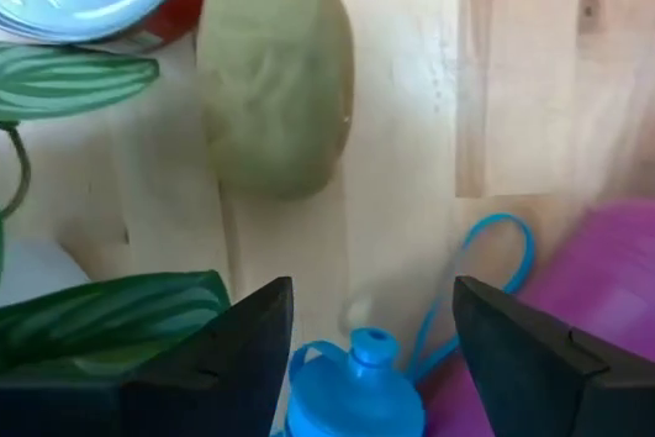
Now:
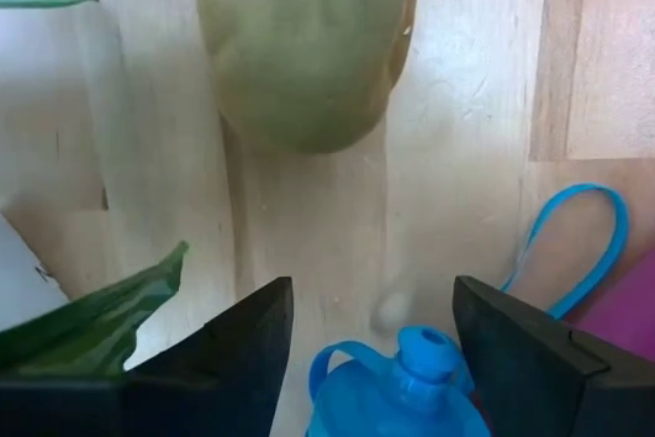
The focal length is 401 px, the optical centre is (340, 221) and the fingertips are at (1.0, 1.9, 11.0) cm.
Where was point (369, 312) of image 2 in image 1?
[336, 317]
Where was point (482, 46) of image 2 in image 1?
[414, 112]
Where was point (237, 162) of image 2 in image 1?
[229, 205]
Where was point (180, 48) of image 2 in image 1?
[184, 123]
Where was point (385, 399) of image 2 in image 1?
[346, 383]
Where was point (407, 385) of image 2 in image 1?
[358, 371]
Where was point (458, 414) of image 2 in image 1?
[398, 392]
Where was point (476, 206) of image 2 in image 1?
[416, 233]
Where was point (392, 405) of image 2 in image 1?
[350, 387]
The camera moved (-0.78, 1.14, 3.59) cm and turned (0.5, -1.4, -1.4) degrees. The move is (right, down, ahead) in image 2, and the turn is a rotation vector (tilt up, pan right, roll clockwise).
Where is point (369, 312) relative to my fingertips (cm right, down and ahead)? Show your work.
Same point in image 1: (336, 317)
Lens distortion: small
Without the rotation = (336, 317) rotated by (-0.5, 1.4, 1.4) degrees = (343, 321)
Parallax in x = 343 − 369 = -26 px
Pixels from centre = 343 − 340 = 3 px
Depth = (focal length × move right − pixels from centre × move ahead) ÷ parallax = (401 × (-0.78) − 3 × 3.59) ÷ (-26) = (-312.78 − 10.77) ÷ (-26) = -323.55 ÷ (-26) = 12.4 cm
Right of the camera = (x − centre x) × depth ÷ focal length = (369 − 340) × 12.4 ÷ 401 = 0.9 cm
Down from the camera = (y − centre y) × depth ÷ focal length = (312 − 221) × 12.4 ÷ 401 = 2.8 cm
Offset = (right, down, depth) − fingertips = (0.9, 2.8, 12.4) − (1.0, 1.9, 11.0) = (-0.1, 0.9, 1.4) cm
If I closed now, would that point be between the fingertips? maybe
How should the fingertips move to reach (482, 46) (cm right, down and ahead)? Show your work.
Same point in image 1: (414, 112)
Lens distortion: small
Without the rotation = (414, 112) rotated by (-0.5, 1.4, 1.4) degrees = (427, 117)
Parallax in y = 117 − 46 = 71 px
Pixels from centre = 117 − 221 = -104 px
Depth = (focal length × move down − pixels from centre × move ahead) ÷ parallax = (401 × 1.14 − (-104) × 3.59) ÷ 71 = (457.14 − (-373.36)) ÷ 71 = 830.5 ÷ 71 = 11.7 cm
Right of the camera = (x − centre x) × depth ÷ focal length = (482 − 340) × 11.7 ÷ 401 = 4.1 cm
Down from the camera = (y − centre y) × depth ÷ focal length = (46 − 221) × 11.7 ÷ 401 = -5.1 cm
Offset = (right, down, depth) − fingertips = (4.1, -5.1, 11.7) − (1.0, 1.9, 11.0) = (3.1, -7.0, 0.7) cm
If I closed now, would that point be between the fingertips? no
